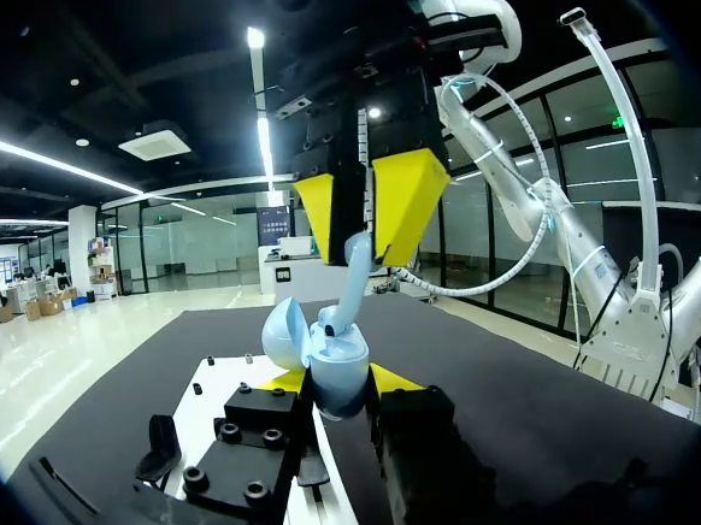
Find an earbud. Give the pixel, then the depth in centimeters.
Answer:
[354, 269], 8.8 centimeters

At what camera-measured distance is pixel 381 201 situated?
0.267 ft

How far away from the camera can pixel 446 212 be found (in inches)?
129.70

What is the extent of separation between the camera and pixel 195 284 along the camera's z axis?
412.1 centimetres

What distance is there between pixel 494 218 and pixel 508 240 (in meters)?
0.32

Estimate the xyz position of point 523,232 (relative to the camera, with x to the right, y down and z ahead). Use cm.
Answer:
(44.2, -7.9, 53.8)

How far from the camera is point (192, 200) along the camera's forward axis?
4158 millimetres

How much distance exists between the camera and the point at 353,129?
0.354 ft

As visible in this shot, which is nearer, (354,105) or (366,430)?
(354,105)

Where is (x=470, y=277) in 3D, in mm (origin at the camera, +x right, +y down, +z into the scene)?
(1473, 176, 2875)

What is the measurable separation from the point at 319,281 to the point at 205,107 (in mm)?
2310

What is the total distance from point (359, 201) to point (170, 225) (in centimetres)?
535.4

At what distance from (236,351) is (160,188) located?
513.9 centimetres

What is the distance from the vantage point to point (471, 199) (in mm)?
2802

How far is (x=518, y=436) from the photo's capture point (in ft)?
0.47

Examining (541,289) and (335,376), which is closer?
(335,376)

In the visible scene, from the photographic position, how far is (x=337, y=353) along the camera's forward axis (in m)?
0.10

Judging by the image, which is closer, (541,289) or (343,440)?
(343,440)
